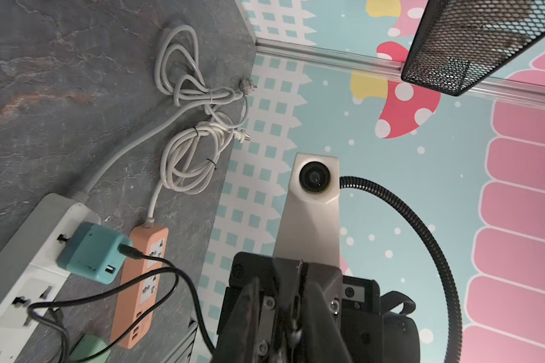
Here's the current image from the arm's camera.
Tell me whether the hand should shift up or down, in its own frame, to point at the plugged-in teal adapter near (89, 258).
For pointing at the plugged-in teal adapter near (89, 258), the required vertical shift in the gripper's own frame is down.

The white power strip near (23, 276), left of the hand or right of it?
Relative to the gripper, the white power strip near (23, 276) is on the left.

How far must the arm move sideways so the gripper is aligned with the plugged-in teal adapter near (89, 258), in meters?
The sideways correction needed to align the end effector with the plugged-in teal adapter near (89, 258) is 0.167 meters left.

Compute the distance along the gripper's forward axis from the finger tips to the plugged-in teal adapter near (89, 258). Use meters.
In the gripper's forward direction, the gap from the tips to the plugged-in teal adapter near (89, 258) measures 0.114 meters.

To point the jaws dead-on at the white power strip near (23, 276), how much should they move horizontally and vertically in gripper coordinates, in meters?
The alignment correction needed for the white power strip near (23, 276) in the gripper's own frame is 0.203 meters left and 0.098 meters down.

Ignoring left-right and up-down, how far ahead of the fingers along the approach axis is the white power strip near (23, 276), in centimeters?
The forward offset of the white power strip near (23, 276) from the gripper's fingertips along the gripper's axis is 9.1 centimeters.

